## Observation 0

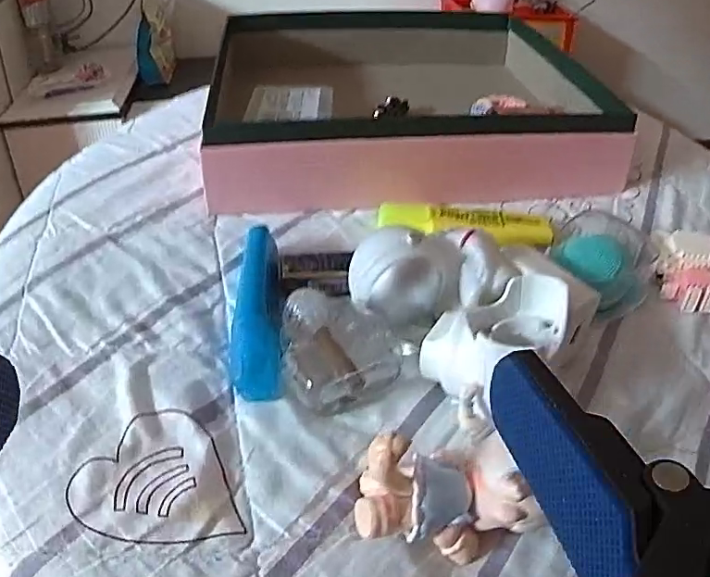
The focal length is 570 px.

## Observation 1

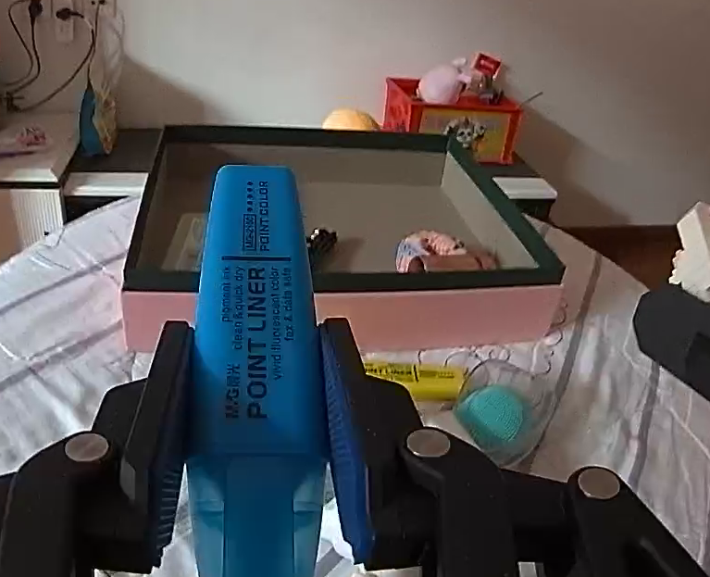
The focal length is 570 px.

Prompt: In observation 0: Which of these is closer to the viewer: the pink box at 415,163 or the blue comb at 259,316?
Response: In the comparison between the pink box at 415,163 and the blue comb at 259,316, the closer to the camera is the blue comb.

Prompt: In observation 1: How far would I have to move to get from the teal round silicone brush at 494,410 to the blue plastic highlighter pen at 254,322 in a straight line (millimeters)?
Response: The estimated distance from the blue plastic highlighter pen at 254,322 to the teal round silicone brush at 494,410 is 207mm.

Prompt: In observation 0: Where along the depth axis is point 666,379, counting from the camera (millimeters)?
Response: The camera depth at point 666,379 is 239mm.

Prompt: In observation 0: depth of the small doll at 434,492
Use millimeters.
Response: The small doll at 434,492 appears at a camera distance of 176mm.

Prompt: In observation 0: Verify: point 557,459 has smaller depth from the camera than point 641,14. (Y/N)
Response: Y.

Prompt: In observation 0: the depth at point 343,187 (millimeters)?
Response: Measured from the camera, point 343,187 is 325mm away.

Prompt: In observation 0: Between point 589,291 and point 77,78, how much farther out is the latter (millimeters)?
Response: The extra depth of point 77,78 over point 589,291 is 855mm.

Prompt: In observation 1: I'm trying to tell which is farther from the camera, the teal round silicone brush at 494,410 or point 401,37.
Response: As for the teal round silicone brush at 494,410 and point 401,37, the farther away is point 401,37.

